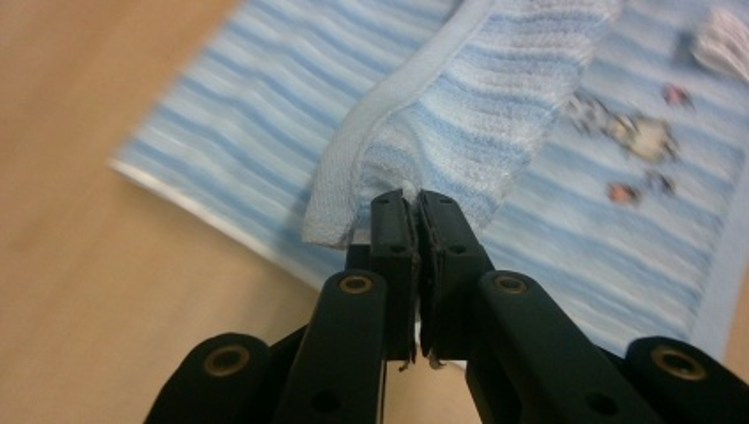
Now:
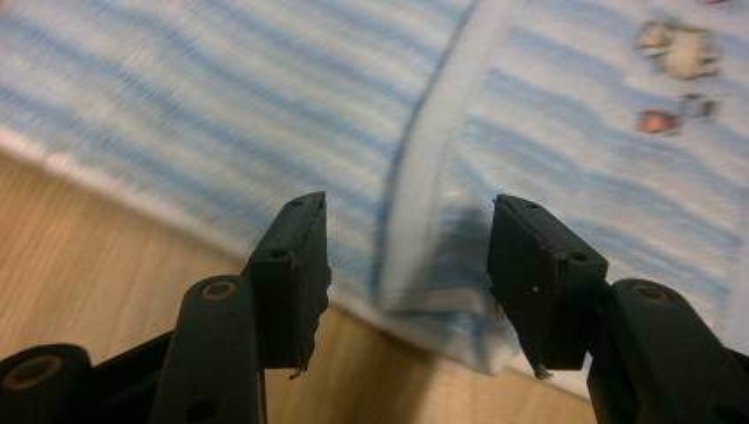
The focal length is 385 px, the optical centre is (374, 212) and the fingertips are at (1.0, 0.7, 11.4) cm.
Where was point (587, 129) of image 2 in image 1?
[560, 194]
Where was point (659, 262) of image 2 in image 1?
[621, 307]
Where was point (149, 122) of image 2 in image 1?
[231, 170]
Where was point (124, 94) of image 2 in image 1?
[218, 150]
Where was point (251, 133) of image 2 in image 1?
[297, 180]
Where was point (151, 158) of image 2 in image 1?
[229, 193]
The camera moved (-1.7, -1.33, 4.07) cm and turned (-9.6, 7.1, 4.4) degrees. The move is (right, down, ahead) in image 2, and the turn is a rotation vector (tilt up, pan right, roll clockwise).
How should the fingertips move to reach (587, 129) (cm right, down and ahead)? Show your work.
Same point in image 1: (560, 194)
Lens distortion: small
With the camera's turn undone = (560, 194) rotated by (9.6, -7.1, -4.4) degrees = (504, 119)
Parallax in x = 504 - 587 = -83 px
Pixels from centre = 504 - 374 = 130 px
Depth = (focal length × move right - pixels from centre × move ahead) / parallax = (385 × (-1.7) - 130 × 4.07) / (-83) = (-654.5 - 529.1) / (-83) = -1183.6 / (-83) = 14.3 cm
Right of the camera = (x - centre x) × depth / focal length = (587 - 374) × 14.3 / 385 = 7.9 cm
Down from the camera = (y - centre y) × depth / focal length = (129 - 212) × 14.3 / 385 = -3.1 cm
From the fingertips = (right, down, depth) - fingertips = (7.9, -3.1, 14.3) - (1.0, 0.7, 11.4) = (6.9, -3.8, 2.9) cm
Between the fingers? no
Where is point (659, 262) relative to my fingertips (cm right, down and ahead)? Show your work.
Same point in image 1: (621, 307)
Lens distortion: small
With the camera's turn undone = (621, 307) rotated by (9.6, -7.1, -4.4) degrees = (557, 221)
Parallax in x = 557 - 659 = -102 px
Pixels from centre = 557 - 374 = 183 px
Depth = (focal length × move right - pixels from centre × move ahead) / parallax = (385 × (-1.7) - 183 × 4.07) / (-102) = (-654.5 - 744.81) / (-102) = -1399.31 / (-102) = 13.7 cm
Right of the camera ≈ 10.3 cm
Down from the camera ≈ 1.8 cm
From the fingertips = (right, down, depth) - fingertips = (10.3, 1.8, 13.7) - (1.0, 0.7, 11.4) = (9.3, 1.1, 2.3) cm
Between the fingers? no
